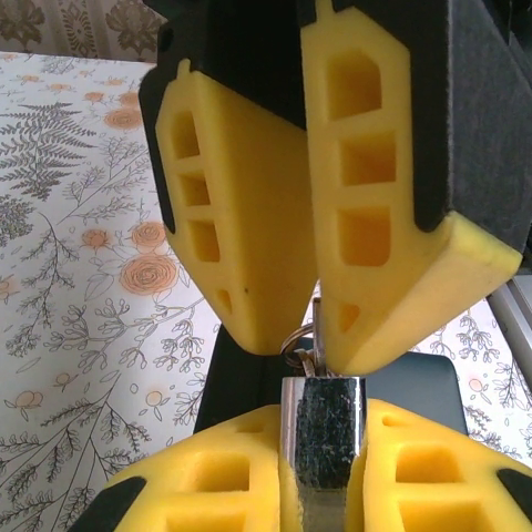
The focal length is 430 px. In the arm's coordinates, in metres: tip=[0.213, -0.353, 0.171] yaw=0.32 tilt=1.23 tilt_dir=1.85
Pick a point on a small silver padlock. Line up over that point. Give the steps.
Small silver padlock: pixel (328, 467)
Spot straight below the gripper: (320, 424)
Error right in the picture ≈ -0.001 m
Error up in the picture ≈ -0.015 m
Picture right, in the arm's axes = (cos(yaw), sin(yaw)) = (cos(0.32), sin(0.32)) = (0.949, 0.315)
Picture up, in the arm's axes = (-sin(yaw), cos(yaw)) = (-0.315, 0.949)
Move = error right · picture right + error up · picture up = -0.001 · (0.949, 0.315) + (-0.015) · (-0.315, 0.949) = (0.004, -0.015) m
Target = tip + move = (0.213, -0.353) + (0.004, -0.015) = (0.217, -0.368) m
Length of the move = √(0.004² + (-0.015)²) = 0.016 m
Lined up before the move (within 0.02 m)? 0.016 < 0.02, so yes
